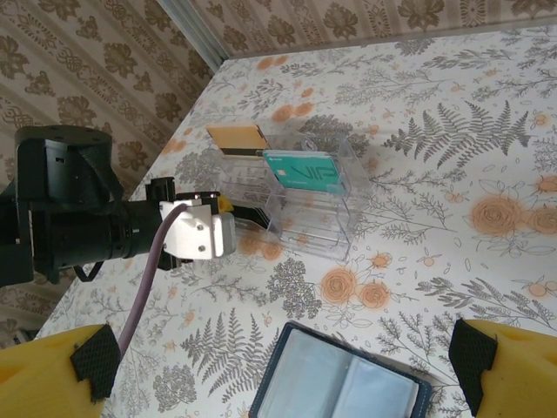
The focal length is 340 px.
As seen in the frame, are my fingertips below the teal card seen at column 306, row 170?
yes
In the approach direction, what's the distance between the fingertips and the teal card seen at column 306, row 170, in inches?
11.3 inches
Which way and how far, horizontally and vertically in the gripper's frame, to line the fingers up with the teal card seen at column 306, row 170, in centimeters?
right 2.9 centimeters and down 4.9 centimeters
